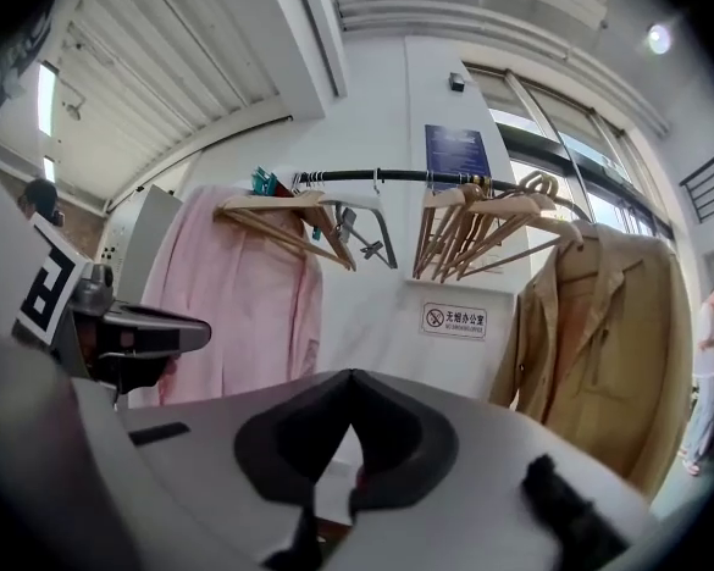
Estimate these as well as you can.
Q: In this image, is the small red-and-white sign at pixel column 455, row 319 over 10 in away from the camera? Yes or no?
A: yes
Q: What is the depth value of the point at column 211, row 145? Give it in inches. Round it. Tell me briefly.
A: I'd estimate 47 in.
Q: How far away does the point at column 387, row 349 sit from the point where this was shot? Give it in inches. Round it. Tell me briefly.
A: The depth is 26 in.
